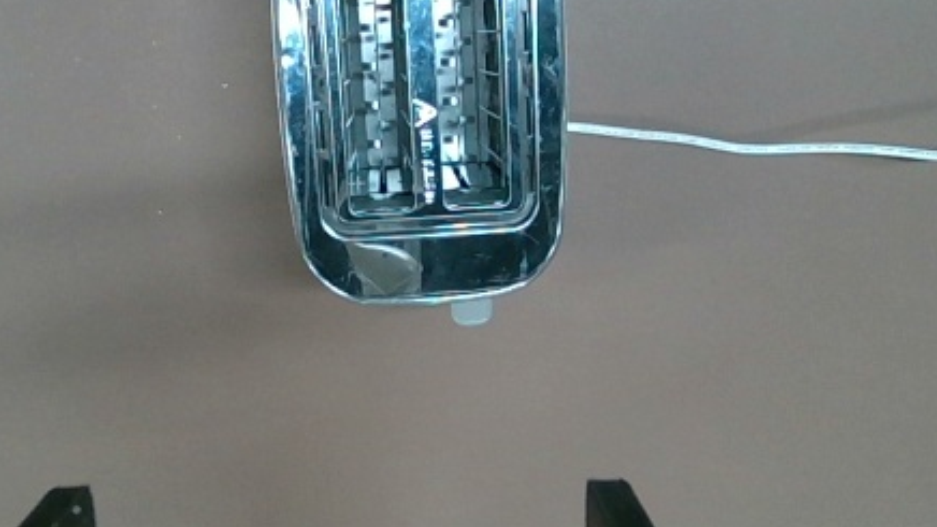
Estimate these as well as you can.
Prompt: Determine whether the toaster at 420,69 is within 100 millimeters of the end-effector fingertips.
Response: nope

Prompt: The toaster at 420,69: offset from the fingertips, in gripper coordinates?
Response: right by 26 millimeters, up by 93 millimeters, forward by 295 millimeters

